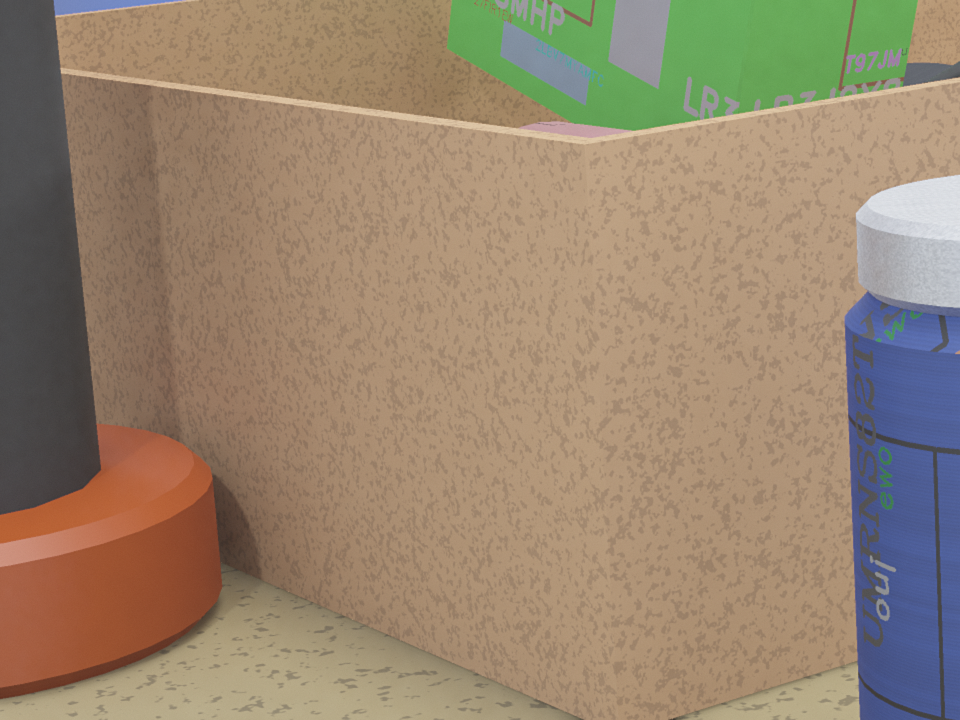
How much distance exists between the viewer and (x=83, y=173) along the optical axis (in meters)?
0.708

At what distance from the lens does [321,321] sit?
61.6 cm

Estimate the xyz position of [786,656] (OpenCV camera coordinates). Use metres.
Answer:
(0.064, 0.062, 0.566)

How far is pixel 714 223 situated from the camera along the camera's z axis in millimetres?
538

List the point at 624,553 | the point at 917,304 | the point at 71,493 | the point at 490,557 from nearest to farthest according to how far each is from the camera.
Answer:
1. the point at 917,304
2. the point at 624,553
3. the point at 490,557
4. the point at 71,493

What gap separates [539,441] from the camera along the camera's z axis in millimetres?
549

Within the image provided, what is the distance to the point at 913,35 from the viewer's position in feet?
3.571

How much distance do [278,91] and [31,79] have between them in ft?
1.079

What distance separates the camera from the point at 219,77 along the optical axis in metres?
0.916

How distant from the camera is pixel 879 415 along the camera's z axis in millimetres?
449

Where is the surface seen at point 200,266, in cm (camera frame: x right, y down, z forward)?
(-6.8, -2.3, 66.2)

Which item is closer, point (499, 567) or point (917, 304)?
point (917, 304)

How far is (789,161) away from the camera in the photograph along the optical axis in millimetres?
547

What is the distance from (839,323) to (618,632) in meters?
0.081

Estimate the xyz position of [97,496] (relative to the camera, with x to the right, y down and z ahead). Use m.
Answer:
(-0.088, 0.031, 0.619)

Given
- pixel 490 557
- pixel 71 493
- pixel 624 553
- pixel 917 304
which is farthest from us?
pixel 71 493

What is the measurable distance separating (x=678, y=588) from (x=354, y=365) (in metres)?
0.102

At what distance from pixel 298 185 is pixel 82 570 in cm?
10.0

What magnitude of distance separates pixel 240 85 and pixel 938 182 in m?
0.478

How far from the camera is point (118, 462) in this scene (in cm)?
64.9

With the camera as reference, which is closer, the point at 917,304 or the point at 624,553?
the point at 917,304

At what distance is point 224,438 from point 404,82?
1.034ft
